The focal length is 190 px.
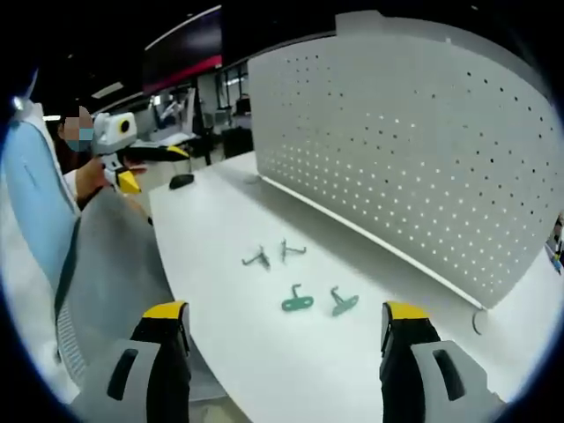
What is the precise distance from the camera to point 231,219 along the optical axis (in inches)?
16.07

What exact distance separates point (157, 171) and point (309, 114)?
146.53 inches

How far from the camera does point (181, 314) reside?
0.271ft

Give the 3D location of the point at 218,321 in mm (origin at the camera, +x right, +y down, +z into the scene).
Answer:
(-93, 146, 220)

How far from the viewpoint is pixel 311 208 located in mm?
432

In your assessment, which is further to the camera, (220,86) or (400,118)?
(220,86)

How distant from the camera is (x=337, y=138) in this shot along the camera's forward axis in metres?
0.305

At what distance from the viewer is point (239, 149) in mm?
2550

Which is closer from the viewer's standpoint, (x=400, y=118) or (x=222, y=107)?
(x=400, y=118)

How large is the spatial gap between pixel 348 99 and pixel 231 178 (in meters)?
0.447

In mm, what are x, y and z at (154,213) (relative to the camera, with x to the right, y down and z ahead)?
(-377, -10, 443)

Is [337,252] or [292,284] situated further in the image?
[337,252]

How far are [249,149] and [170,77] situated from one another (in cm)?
207.4

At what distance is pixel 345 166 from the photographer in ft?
1.056

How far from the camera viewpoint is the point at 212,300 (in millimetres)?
247

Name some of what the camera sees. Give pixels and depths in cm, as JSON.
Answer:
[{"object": "green hooks", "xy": [298, 303], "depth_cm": 23.0}]

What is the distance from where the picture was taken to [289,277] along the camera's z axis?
11.16 inches

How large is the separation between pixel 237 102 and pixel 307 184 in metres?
2.838
